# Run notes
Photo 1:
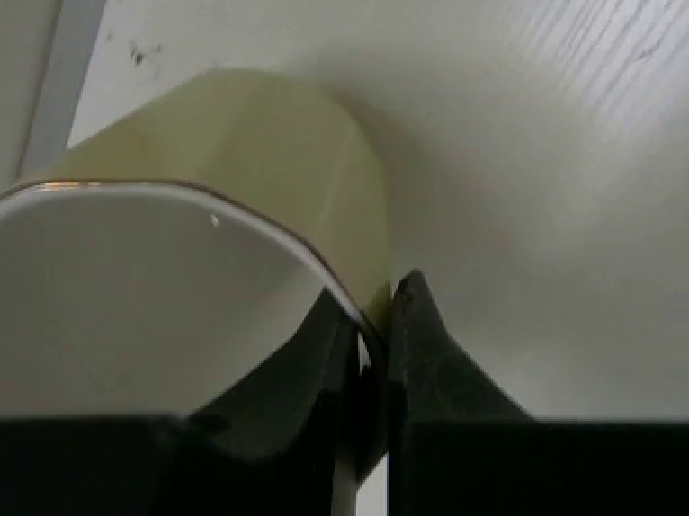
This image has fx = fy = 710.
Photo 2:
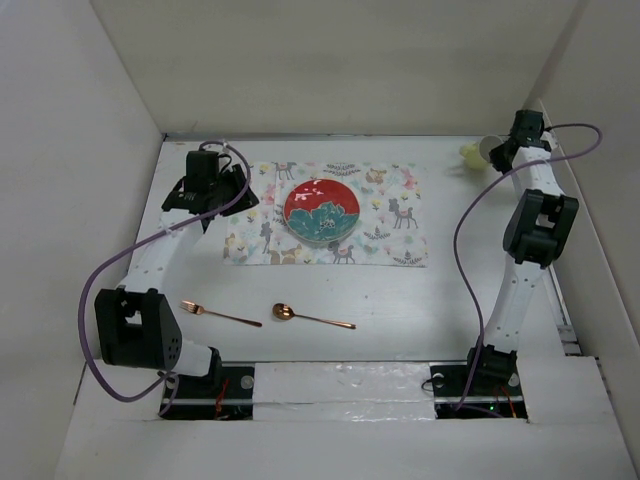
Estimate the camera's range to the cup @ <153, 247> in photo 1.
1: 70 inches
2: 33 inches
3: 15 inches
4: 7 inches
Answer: 4
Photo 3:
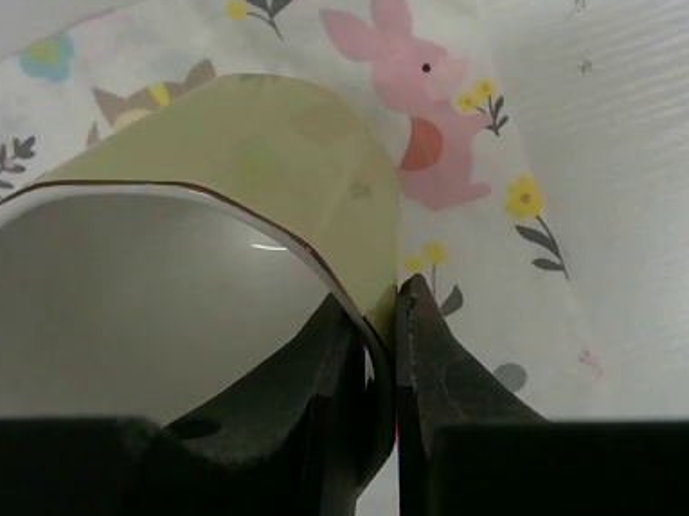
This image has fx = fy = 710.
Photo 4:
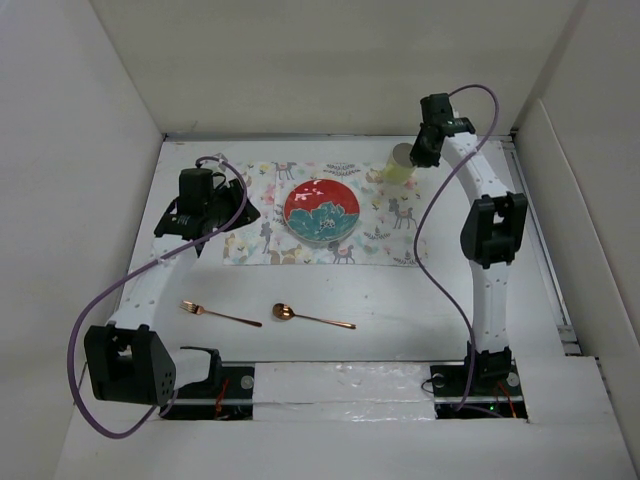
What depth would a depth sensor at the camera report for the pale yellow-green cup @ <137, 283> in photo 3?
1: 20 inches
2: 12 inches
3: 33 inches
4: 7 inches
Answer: 4
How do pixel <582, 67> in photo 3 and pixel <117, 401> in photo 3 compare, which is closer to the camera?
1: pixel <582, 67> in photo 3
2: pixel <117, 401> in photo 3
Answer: 2
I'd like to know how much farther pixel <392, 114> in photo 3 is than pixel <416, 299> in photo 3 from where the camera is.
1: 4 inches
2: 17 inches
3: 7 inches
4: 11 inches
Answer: 1
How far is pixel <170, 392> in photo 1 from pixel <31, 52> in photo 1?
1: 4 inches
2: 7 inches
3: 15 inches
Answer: 2
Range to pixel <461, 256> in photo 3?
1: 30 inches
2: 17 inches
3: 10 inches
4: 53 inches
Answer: 3
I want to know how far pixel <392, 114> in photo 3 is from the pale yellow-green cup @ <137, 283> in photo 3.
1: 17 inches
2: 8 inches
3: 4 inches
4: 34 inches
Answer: 3
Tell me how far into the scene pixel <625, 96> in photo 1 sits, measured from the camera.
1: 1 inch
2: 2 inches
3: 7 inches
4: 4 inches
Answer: 3
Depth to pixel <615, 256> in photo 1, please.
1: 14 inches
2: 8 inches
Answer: 2
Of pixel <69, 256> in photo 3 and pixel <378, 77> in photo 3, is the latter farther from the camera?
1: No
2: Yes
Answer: 2
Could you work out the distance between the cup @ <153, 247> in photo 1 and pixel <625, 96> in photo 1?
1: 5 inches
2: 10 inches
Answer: 1
